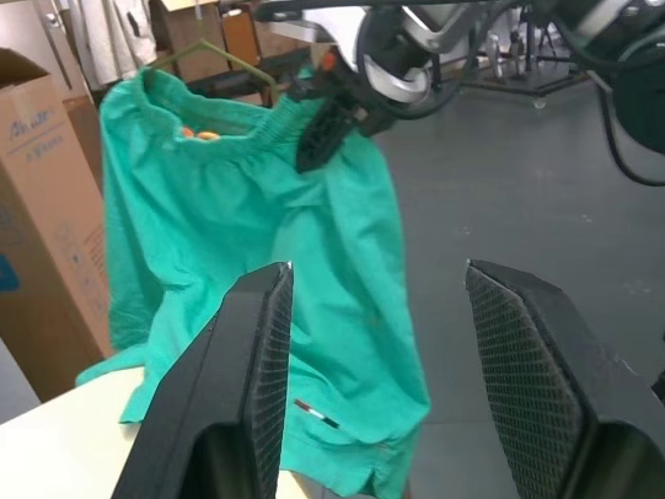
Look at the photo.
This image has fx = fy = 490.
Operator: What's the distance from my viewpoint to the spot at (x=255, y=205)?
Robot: about 38.7 centimetres
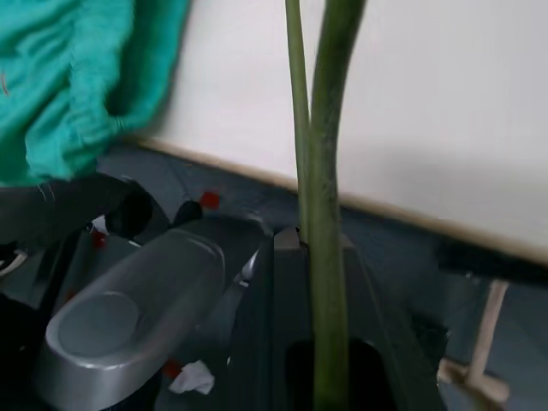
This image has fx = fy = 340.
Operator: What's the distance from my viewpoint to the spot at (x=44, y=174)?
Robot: about 15.8 centimetres
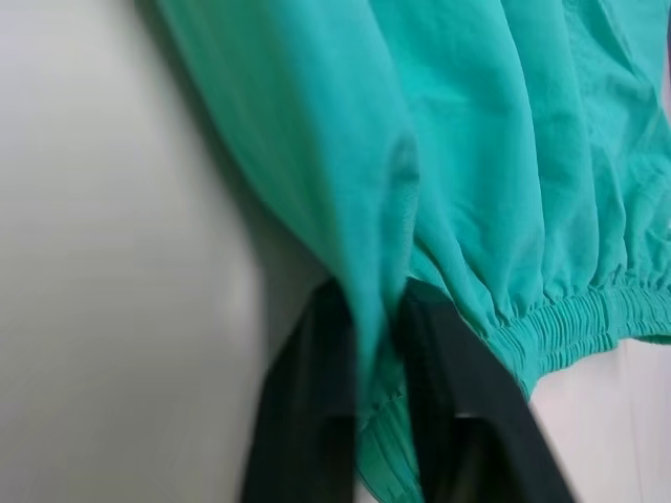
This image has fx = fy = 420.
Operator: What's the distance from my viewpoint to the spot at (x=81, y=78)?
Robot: about 7.2 centimetres
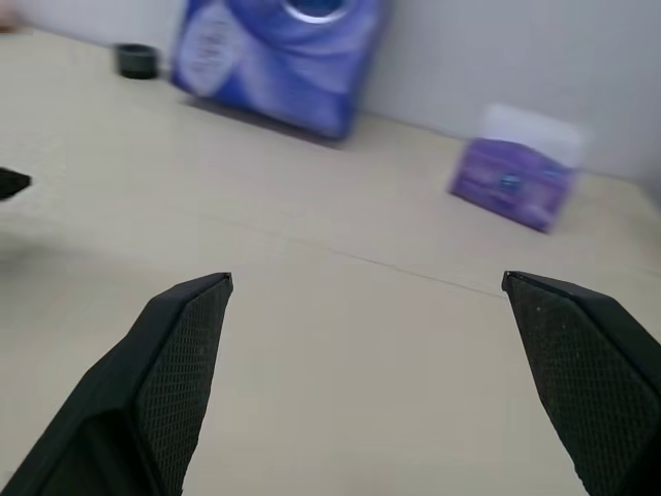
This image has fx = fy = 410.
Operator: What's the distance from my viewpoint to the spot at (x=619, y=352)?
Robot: about 6.4 centimetres
